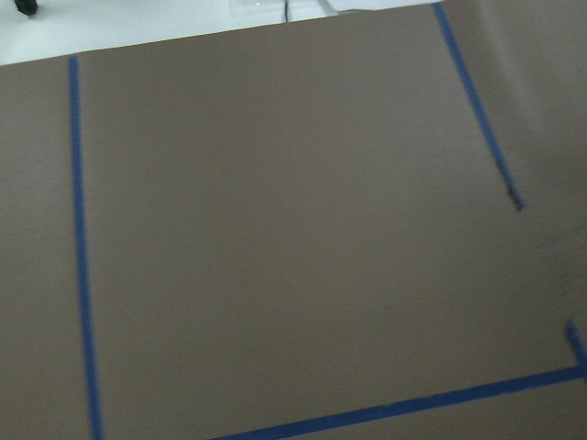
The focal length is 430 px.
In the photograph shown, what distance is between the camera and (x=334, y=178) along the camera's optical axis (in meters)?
0.407

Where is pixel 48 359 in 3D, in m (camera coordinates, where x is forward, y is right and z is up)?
(0.361, -0.209, -0.117)

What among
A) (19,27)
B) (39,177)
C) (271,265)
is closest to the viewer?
(271,265)

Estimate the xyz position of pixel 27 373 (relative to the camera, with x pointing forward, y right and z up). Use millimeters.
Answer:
(359, -225, -128)

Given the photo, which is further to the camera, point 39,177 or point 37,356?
point 39,177

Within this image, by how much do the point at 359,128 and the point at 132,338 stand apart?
0.286m

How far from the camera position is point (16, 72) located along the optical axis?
45.6 centimetres

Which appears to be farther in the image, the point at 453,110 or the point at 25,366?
the point at 453,110

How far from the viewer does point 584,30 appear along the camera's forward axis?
457 millimetres

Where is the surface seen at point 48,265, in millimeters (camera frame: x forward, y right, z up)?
(388, -224, -39)

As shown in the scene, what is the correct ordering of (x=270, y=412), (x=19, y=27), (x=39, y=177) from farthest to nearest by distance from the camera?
(x=19, y=27)
(x=39, y=177)
(x=270, y=412)

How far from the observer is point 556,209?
39.2 cm

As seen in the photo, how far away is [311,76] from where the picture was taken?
445mm

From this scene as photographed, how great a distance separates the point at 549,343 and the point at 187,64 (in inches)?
17.09

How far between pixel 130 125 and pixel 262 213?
16.6cm

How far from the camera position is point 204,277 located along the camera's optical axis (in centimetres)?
38.0

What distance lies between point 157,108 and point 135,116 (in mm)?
24

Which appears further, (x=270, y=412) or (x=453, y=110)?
(x=453, y=110)

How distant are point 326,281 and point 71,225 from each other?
0.801ft

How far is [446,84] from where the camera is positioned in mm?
438

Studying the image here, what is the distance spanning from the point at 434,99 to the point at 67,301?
0.398 metres

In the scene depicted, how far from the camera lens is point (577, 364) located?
34.8 cm

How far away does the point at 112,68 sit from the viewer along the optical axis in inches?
17.88
